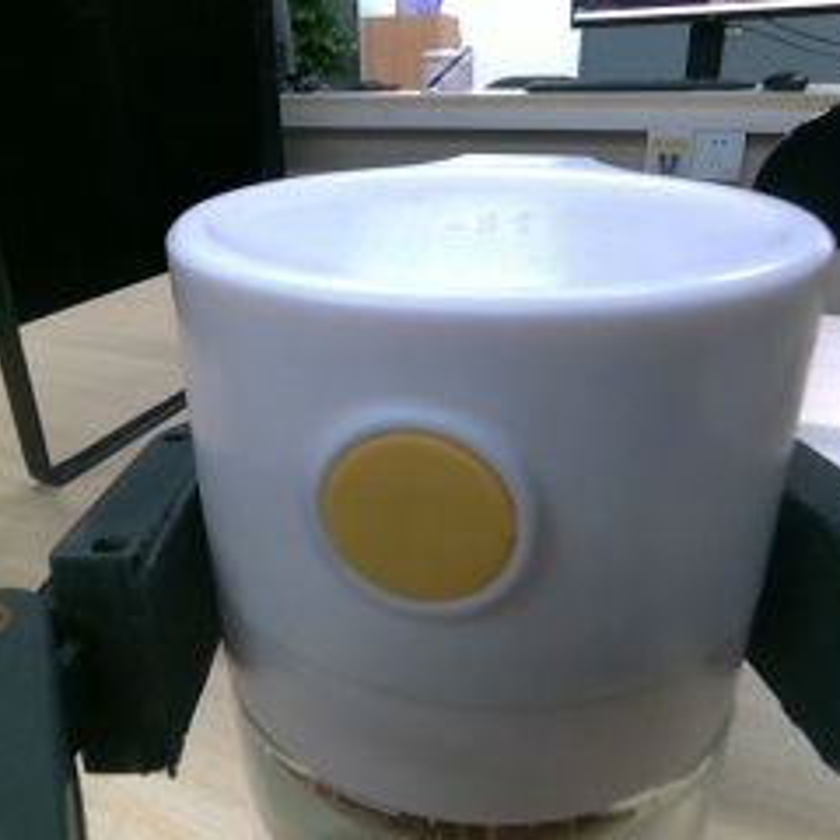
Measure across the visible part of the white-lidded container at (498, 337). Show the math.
True span ≈ 5.3 cm
Edges: (204, 497), (778, 497)
Apparent span = 778 - 204 = 574 px
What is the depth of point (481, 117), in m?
1.50
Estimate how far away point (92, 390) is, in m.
0.40
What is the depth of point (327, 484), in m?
0.06
